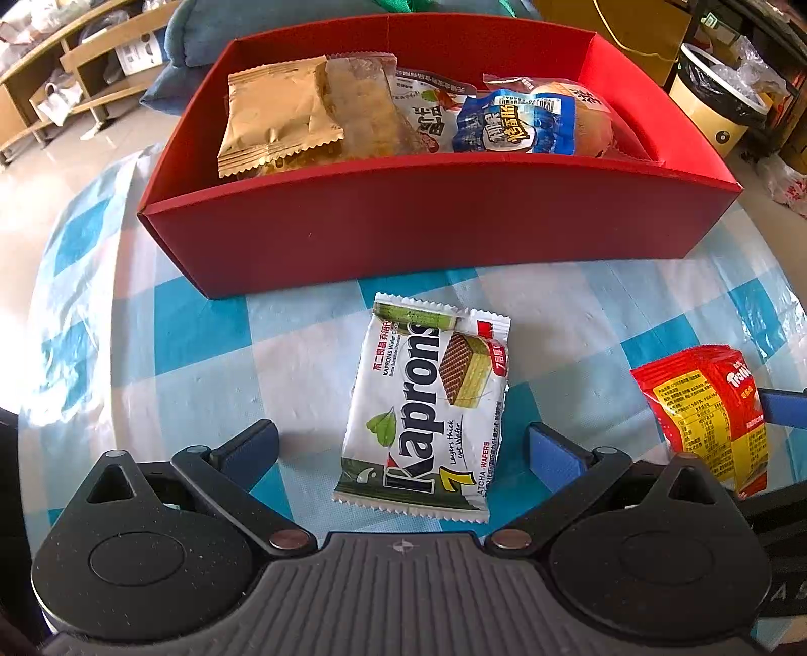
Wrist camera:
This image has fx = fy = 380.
Swiping on a touchscreen showing this image from the red-yellow packet at pixel column 701, row 395 straight over to the white-green Kapron packet at pixel column 424, row 418, would the swipe go left or right?
A) left B) right
-> A
If the white-green Kapron packet at pixel column 424, row 418 and the red-yellow packet at pixel column 701, row 395 were both pushed rightward across the camera's view, which of the white-green Kapron packet at pixel column 424, row 418 or the red-yellow packet at pixel column 701, row 395 would be in the lead?
A) the white-green Kapron packet B) the red-yellow packet
-> B
Suppose someone exchanges the positions of the gold packet at pixel column 278, row 114 and the blue packet at pixel column 503, row 121; where would the blue packet at pixel column 503, row 121 sit relative to the gold packet at pixel column 278, row 114 in the photo, left or right?
A) left B) right
-> A
Taking x to grow rightward, would the offset dx = x_centre - x_object for the gold packet at pixel column 278, row 114 be positive or negative?
A) negative B) positive
-> B
A horizontal line sweeps down the photo from the top edge. Which of the white-green Kapron packet at pixel column 424, row 418 or the blue packet at pixel column 503, row 121 does it touch first?
A) the blue packet B) the white-green Kapron packet
-> A
